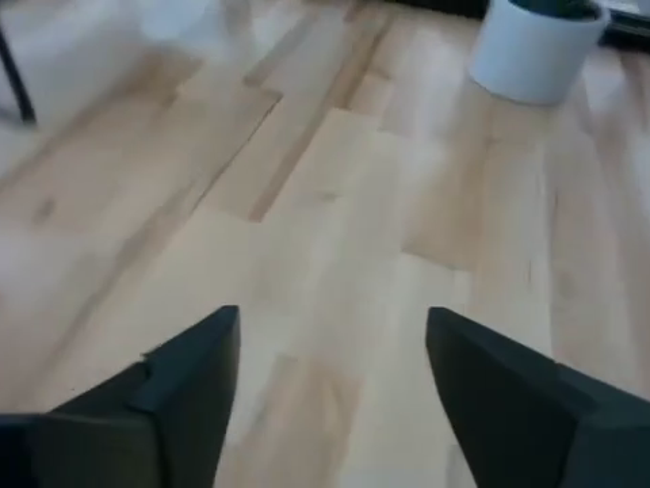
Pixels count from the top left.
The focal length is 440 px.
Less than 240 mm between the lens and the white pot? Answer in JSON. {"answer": false}
